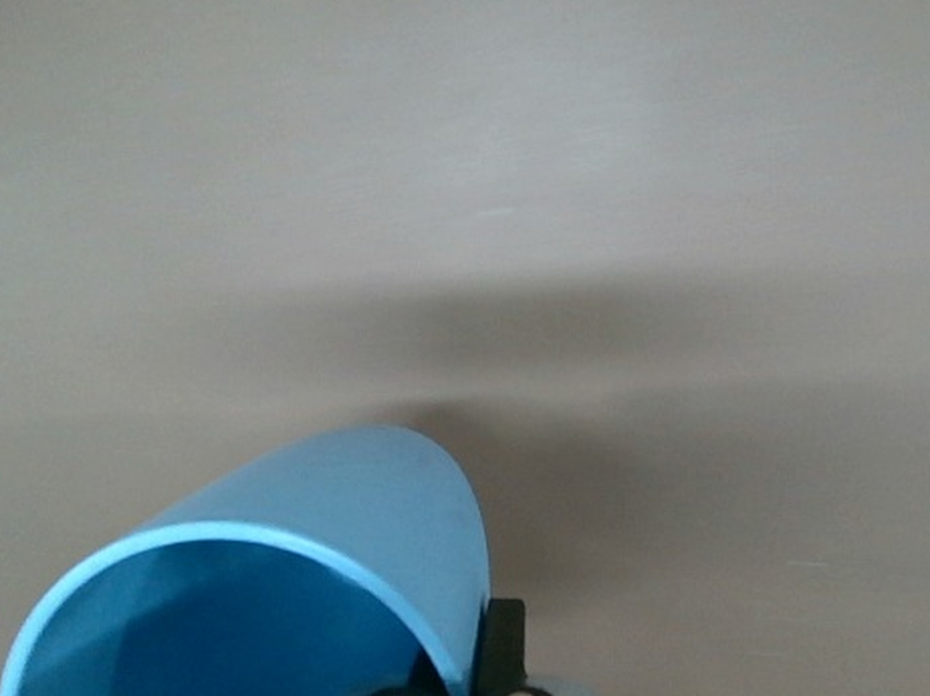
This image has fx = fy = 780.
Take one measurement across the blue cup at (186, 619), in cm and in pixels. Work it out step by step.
Real span ~ 7.3 cm
Opposite edges: (29, 615), (477, 627)
Apparent span = sqrt((477 - 29)**2 + (627 - 615)**2) = 448 px
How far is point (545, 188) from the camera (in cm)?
28.4
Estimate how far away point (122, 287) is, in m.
0.292
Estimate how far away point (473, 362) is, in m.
0.296
